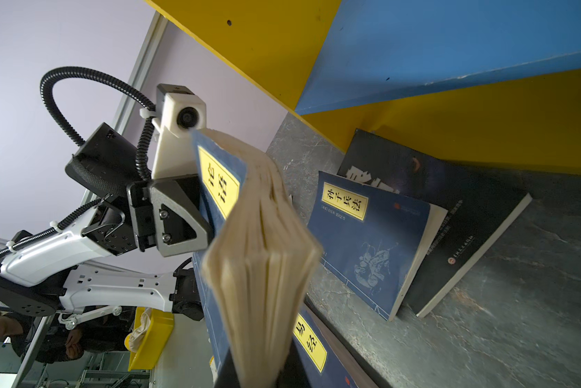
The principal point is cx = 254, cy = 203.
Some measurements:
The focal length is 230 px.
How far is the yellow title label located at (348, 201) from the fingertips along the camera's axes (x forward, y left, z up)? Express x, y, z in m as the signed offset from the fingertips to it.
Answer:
(0.248, -0.131, 0.049)
